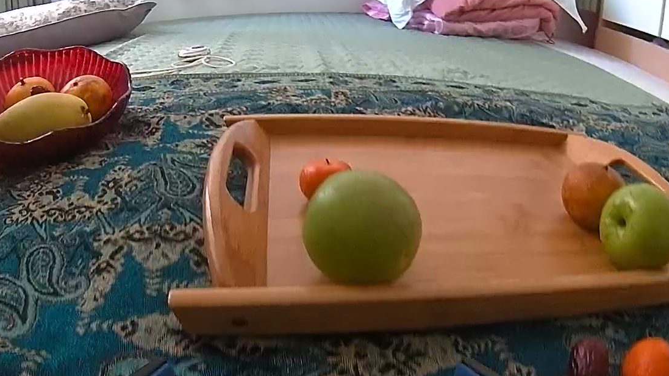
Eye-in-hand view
If they were exactly equal in size, which would fill less of the frame: the yellow mango or the green apple?
the yellow mango

Suppose the image were accidentally flipped horizontally. Would the big green fruit at <360, 228> then show up to the left or right of the yellow mango?
left

Where would you grab the yellow mango, its right or left side, to pull it in toward the middle of the image?
right

If a depth map placed the green apple at the distance where the yellow mango really is, would the mapped distance for the green apple be too high or too low?
too high

If this photo were rotated 90 degrees counterclockwise, would the green apple be above or below the big green fruit at <360, 228>?
above

Ranking the objects by how close they appear to the image's bottom edge, closest first, does the yellow mango rank above the green apple?
no

